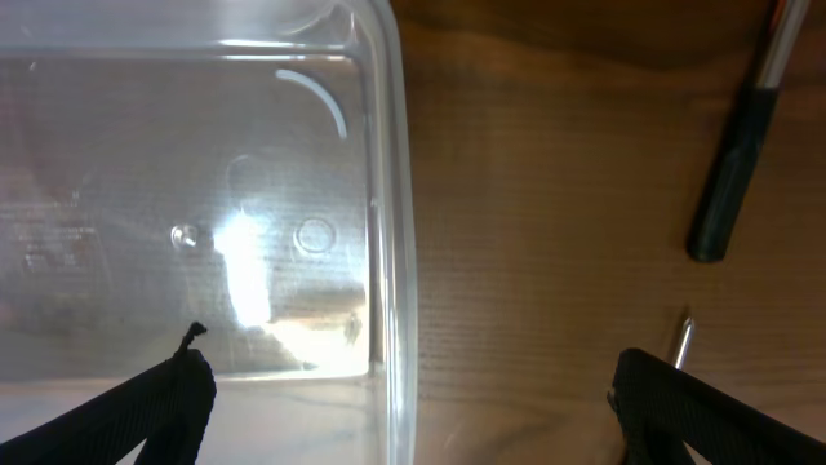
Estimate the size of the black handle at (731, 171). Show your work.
Physical span ≈ 8.0 cm
Edges: (701, 261), (760, 90)
Span in pixels = √((760 − 701)² + (261 − 90)²) = 181 px
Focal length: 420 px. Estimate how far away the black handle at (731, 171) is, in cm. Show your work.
Distance from the camera = focal length × physical span ÷ span in pixels = 420 × 8.0 ÷ 181 = 18.6 cm
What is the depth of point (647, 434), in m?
0.083
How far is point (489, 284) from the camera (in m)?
0.213
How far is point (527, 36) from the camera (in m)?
0.178
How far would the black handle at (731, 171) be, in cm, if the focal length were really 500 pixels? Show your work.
Distance from the camera = focal length × physical span ÷ span in pixels = 500 × 8.0 ÷ 181 = 22.1 cm
